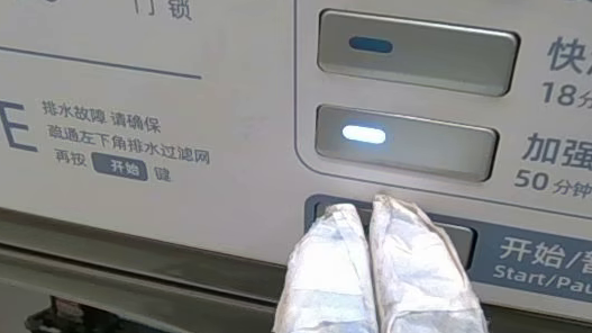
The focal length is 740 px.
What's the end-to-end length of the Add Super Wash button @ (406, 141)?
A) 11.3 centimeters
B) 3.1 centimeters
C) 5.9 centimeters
B) 3.1 centimeters
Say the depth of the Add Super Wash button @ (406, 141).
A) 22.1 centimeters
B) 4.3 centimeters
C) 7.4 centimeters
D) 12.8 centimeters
D) 12.8 centimeters
